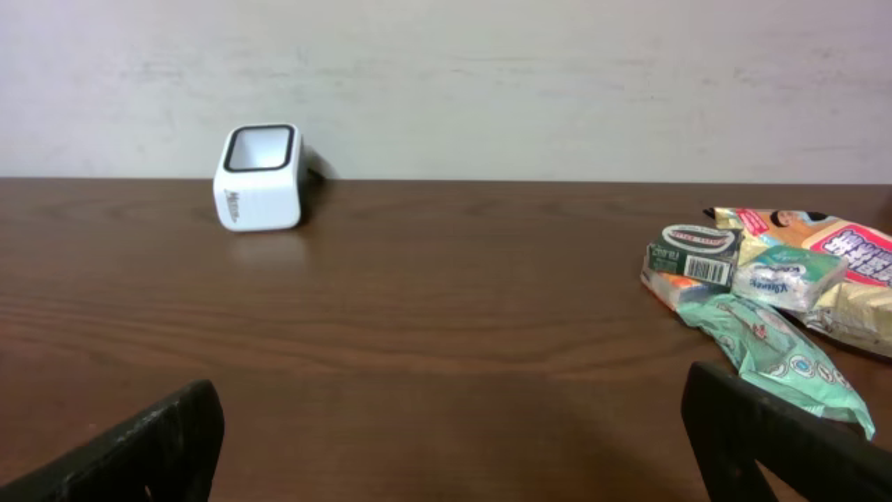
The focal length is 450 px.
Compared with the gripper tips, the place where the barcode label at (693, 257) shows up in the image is higher.
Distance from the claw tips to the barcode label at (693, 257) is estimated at 0.340 m.
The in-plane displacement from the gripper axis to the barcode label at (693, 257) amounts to 0.202 m to the right and 0.086 m down.
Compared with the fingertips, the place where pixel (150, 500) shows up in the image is lower.
